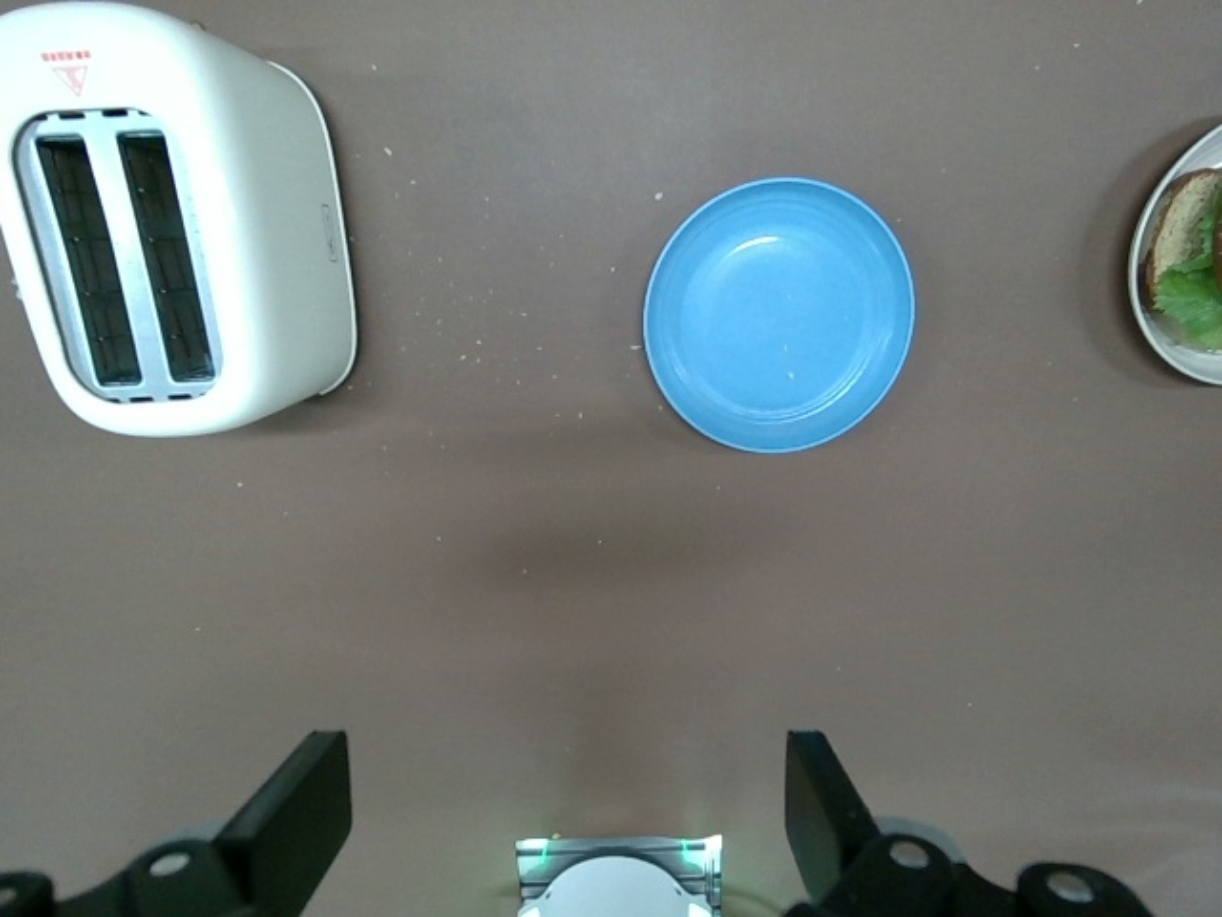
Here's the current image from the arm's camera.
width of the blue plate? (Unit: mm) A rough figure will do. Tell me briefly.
About 198 millimetres across.

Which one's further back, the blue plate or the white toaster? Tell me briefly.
The farther one is the blue plate.

